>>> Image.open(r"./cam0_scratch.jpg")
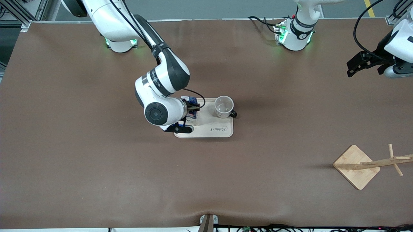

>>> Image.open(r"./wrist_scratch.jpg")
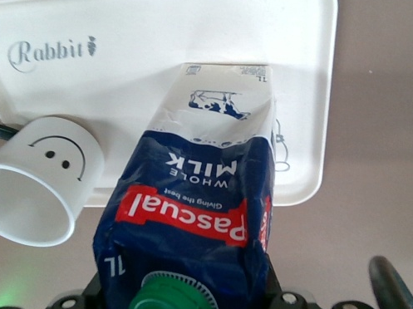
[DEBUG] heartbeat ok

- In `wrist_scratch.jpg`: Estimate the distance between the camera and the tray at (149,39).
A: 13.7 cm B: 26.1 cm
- B
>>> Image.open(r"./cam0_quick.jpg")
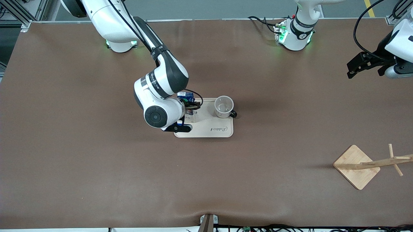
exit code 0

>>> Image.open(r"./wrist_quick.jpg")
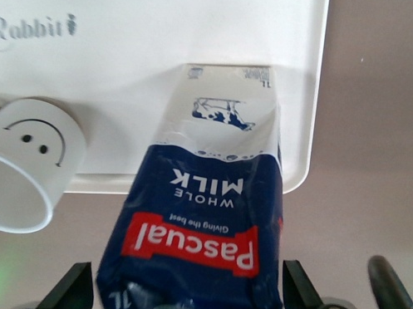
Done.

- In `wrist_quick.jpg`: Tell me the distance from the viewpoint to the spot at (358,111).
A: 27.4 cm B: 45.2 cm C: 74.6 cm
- A
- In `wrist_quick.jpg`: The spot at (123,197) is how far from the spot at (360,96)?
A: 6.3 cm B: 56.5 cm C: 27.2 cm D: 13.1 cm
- C
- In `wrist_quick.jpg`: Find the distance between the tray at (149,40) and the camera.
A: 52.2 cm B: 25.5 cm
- B
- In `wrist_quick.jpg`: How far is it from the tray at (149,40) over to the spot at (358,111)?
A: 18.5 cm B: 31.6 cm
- A
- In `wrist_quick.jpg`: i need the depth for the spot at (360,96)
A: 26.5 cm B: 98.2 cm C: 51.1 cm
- A
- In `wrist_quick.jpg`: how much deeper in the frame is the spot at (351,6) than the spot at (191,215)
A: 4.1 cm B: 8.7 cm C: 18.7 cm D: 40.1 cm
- B
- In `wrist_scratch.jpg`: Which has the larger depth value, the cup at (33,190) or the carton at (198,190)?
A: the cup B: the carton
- A
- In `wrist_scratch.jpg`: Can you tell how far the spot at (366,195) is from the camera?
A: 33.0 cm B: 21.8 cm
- A
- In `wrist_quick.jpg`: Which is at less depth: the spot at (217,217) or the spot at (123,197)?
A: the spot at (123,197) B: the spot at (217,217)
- B
